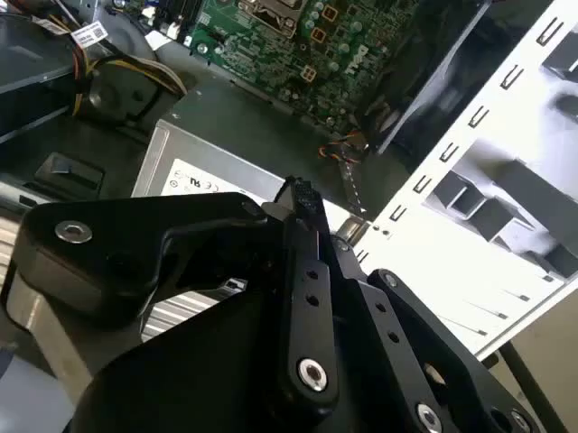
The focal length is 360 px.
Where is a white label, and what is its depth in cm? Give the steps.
Position in the image: (91, 33)
Opposite edges: (76, 41), (103, 28)
Size in the image = √((103 − 76)² + (41 − 28)²) = 30 px
True size ≈ 2.4 cm
Distance from the camera = focal length × true size / size in the image = 360 × 2.4 / 30 = 28.8 cm
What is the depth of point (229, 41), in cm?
30.8
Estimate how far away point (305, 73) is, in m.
0.317
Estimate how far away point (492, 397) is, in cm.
8.1
